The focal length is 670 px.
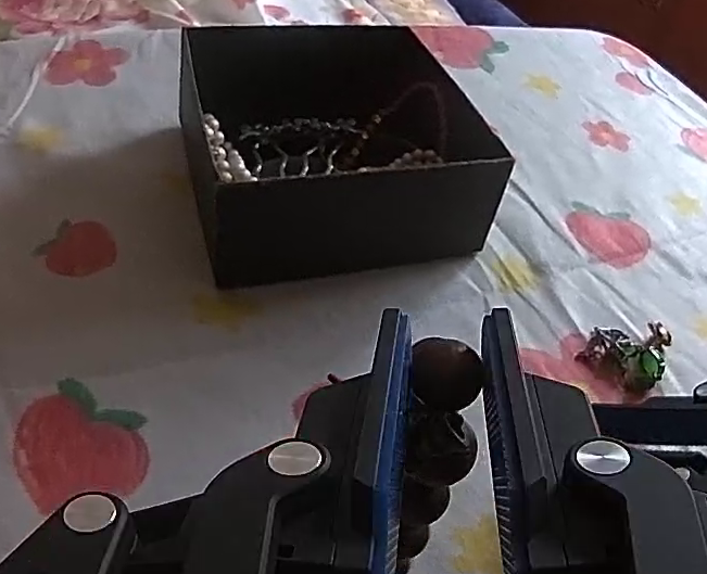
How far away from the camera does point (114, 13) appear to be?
100.0cm

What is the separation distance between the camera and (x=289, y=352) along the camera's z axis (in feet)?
0.855

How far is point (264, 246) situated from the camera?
10.44 inches

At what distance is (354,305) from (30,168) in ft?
0.583

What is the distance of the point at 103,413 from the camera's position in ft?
0.745

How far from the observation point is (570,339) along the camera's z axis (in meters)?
0.286

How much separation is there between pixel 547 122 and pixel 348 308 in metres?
0.221

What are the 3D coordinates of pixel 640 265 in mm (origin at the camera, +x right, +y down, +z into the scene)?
(149, -8, 328)

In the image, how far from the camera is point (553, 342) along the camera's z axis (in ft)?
0.931

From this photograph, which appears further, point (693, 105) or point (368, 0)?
point (368, 0)

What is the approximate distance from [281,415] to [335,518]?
0.546ft

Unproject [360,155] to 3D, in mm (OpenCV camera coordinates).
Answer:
(3, -67, 337)

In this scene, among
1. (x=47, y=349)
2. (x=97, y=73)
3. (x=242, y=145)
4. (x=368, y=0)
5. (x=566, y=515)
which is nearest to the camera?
(x=566, y=515)

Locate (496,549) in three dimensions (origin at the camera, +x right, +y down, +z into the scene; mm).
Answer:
(45, 91, 213)

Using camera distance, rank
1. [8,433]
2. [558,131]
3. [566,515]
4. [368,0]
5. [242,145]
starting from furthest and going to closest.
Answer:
[368,0] → [558,131] → [242,145] → [8,433] → [566,515]

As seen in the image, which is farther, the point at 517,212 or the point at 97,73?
the point at 97,73

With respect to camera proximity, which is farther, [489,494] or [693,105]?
[693,105]

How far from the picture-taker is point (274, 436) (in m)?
0.234

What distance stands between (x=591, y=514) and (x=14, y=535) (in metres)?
0.188

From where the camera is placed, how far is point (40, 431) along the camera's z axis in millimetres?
216

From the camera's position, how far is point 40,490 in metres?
0.201

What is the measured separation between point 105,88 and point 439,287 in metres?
0.229

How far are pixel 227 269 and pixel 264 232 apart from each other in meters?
0.023
